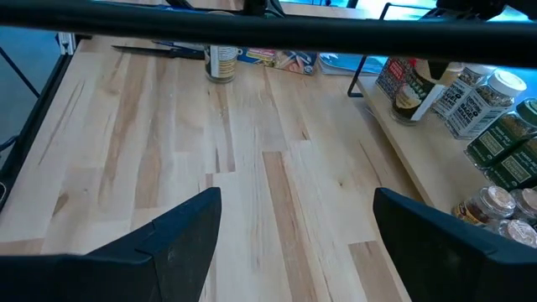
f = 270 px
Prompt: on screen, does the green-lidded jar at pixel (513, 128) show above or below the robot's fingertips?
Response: above

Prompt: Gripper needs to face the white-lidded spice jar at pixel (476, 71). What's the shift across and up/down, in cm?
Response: right: 29.8 / up: 2.8

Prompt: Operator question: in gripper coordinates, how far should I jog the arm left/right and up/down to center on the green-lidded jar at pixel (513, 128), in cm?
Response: right: 31.4 / down: 4.1

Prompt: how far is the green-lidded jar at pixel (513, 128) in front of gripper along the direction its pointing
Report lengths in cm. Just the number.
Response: 25.7

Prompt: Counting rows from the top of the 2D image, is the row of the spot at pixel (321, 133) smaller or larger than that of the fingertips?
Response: smaller

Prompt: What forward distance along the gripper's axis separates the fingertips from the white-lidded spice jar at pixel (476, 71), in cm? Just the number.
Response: 33.3

